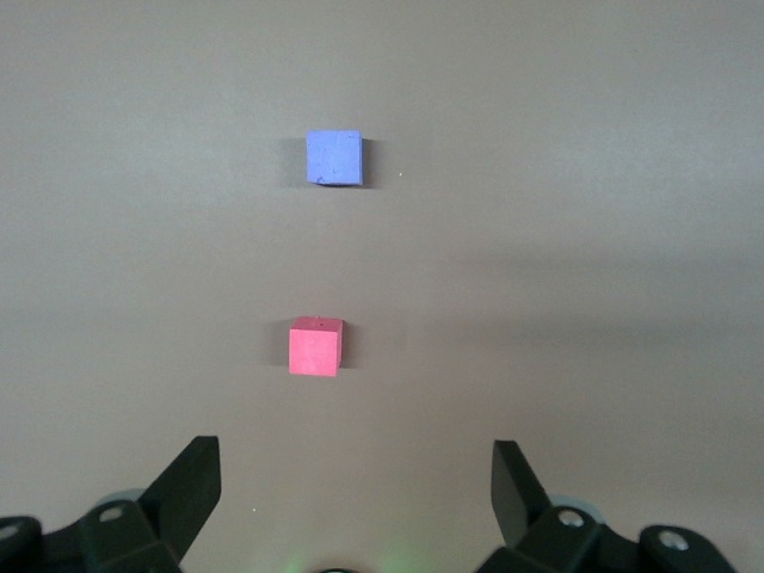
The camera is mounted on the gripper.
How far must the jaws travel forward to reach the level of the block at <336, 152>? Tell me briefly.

The block at <336, 152> is 15.1 inches ahead.

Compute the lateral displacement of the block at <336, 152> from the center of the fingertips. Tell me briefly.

That's 1.9 inches to the left.

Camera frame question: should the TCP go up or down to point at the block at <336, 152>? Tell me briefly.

Up, in the camera frame.

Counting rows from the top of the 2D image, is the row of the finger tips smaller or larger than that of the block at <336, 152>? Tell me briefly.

The row number is larger for the finger tips.

